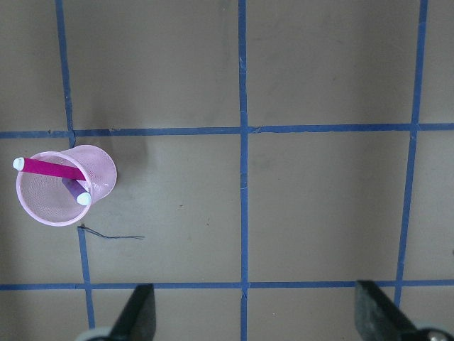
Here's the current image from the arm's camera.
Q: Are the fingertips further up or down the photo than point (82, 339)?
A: up
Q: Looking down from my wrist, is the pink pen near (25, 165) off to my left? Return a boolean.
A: true
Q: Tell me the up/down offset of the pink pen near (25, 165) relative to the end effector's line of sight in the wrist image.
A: up 1.6 in
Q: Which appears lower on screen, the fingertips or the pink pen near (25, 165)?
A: the fingertips
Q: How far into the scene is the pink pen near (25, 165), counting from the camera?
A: 14.1 in
